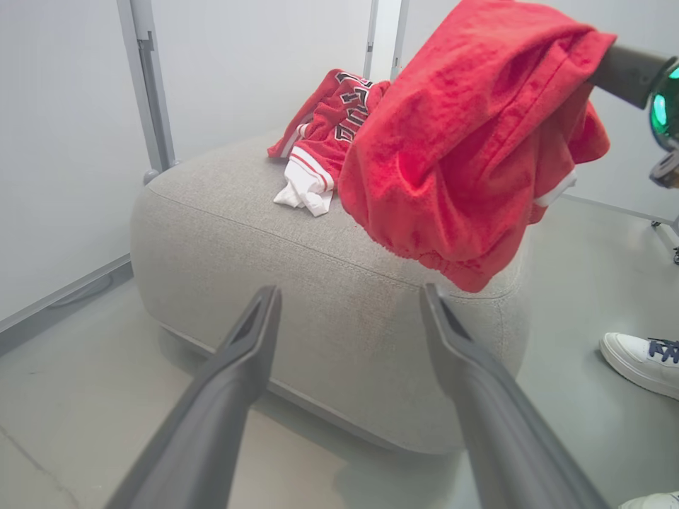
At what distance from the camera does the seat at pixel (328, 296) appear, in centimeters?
Around 35.0 centimeters.

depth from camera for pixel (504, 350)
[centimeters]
About 32.3 centimeters from the camera.

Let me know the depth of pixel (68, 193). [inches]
Maybe 23.3 inches.

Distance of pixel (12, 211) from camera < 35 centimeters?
No

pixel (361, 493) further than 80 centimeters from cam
No

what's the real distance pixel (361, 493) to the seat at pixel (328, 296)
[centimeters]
Estimated: 29.2 centimeters.

